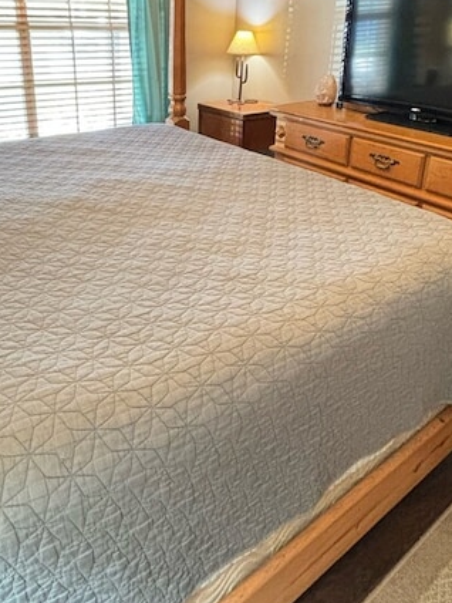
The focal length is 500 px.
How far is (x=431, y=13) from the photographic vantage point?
2203 mm

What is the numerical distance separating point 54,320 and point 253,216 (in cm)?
74

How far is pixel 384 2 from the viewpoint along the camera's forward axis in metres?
2.35

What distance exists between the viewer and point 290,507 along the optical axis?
1187mm

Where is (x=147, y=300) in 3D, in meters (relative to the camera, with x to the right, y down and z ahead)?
(-0.18, -0.01, 1.15)

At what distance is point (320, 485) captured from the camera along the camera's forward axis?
4.07 feet

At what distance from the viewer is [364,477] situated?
1.43 m

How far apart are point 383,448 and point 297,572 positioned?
35 centimetres

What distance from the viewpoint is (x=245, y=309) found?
44.2 inches

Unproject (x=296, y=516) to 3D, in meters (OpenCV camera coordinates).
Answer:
(0.15, 0.44, 1.24)

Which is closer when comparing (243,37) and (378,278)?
(378,278)

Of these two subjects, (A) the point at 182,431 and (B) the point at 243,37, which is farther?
(B) the point at 243,37

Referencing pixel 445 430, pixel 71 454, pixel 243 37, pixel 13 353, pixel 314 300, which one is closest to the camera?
pixel 71 454

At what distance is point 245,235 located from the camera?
57.5 inches

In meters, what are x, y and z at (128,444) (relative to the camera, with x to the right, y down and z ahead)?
(-0.16, 0.21, 0.87)

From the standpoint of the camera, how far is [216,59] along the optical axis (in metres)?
3.70

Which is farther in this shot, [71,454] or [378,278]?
[378,278]

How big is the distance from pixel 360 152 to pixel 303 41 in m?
1.28

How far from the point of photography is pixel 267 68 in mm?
3534

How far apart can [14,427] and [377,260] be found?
2.98 ft

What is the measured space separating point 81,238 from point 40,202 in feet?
1.08

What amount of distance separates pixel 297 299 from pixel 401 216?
0.62 metres

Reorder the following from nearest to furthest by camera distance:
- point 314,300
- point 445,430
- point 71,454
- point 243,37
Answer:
point 71,454
point 314,300
point 445,430
point 243,37
